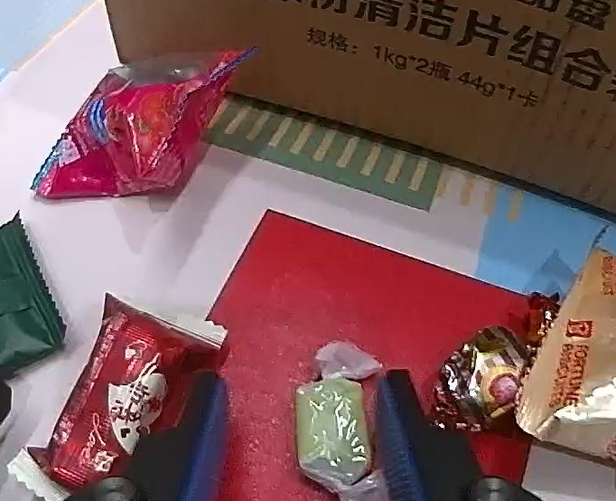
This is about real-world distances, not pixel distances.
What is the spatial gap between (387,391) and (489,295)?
0.194 ft

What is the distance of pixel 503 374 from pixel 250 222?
0.089 m

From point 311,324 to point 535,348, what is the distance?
0.061 meters

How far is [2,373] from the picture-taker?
139 mm

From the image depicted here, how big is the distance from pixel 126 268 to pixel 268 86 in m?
0.078

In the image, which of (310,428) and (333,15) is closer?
(310,428)

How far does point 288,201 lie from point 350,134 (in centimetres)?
3.7

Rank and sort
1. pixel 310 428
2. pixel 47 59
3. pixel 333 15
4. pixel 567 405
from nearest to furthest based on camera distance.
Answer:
pixel 567 405 < pixel 310 428 < pixel 333 15 < pixel 47 59

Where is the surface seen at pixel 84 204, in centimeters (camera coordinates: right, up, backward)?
(-7.5, 1.5, -17.7)

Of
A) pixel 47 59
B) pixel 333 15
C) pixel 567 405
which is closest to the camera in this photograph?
pixel 567 405

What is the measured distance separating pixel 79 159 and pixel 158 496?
0.429 feet

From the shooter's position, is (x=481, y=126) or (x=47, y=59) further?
(x=47, y=59)

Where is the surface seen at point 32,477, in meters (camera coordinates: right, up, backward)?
(-0.066, -0.055, -0.114)

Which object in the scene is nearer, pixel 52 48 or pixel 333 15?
pixel 333 15

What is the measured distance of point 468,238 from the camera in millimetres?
170

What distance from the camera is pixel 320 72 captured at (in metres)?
0.172

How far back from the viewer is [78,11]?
24.6cm

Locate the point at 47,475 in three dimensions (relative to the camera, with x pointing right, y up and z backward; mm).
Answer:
(-62, -54, -115)

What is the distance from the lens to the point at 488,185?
7.14 inches

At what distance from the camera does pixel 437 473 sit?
0.083 metres

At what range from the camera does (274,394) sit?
0.468ft

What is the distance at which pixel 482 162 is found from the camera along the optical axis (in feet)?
0.578

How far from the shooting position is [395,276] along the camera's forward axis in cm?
16.2
